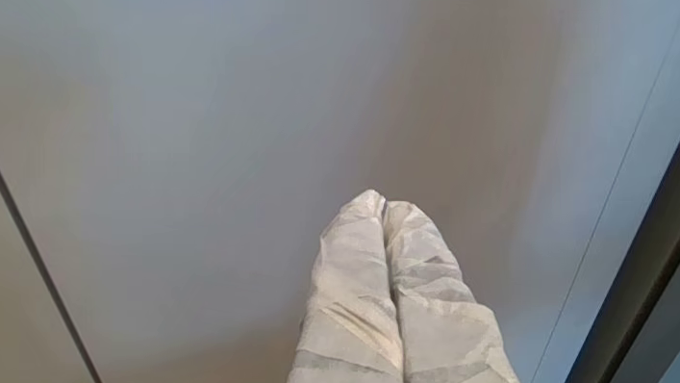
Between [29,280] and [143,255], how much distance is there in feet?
0.210

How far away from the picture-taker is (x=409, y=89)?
38.9 cm

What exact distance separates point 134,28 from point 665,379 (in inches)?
27.39

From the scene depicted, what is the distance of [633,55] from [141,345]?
40.2 cm

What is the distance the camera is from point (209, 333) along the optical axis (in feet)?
1.458

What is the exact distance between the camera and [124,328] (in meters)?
0.404

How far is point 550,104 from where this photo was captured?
1.500ft

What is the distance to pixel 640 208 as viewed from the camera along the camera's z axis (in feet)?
2.018

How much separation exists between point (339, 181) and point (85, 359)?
0.208m

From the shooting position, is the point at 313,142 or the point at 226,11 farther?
the point at 313,142

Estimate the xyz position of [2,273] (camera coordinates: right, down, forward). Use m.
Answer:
(-0.184, 0.045, 0.336)

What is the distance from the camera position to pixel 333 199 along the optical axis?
417 mm

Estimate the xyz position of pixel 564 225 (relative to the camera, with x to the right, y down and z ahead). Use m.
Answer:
(0.200, 0.031, 0.571)

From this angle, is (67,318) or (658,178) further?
(658,178)

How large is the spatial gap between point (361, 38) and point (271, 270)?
0.170 metres

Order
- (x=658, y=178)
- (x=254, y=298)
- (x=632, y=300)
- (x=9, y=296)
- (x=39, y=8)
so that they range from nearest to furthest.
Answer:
1. (x=39, y=8)
2. (x=9, y=296)
3. (x=254, y=298)
4. (x=658, y=178)
5. (x=632, y=300)

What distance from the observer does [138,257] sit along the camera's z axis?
373 mm

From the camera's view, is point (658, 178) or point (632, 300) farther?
point (632, 300)

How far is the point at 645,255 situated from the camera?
69.0 cm

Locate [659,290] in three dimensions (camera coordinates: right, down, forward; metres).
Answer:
(0.353, 0.110, 0.698)

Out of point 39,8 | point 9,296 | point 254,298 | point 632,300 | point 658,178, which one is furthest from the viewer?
point 632,300

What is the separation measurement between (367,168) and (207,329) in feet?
0.530

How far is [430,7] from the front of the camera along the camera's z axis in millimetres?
359
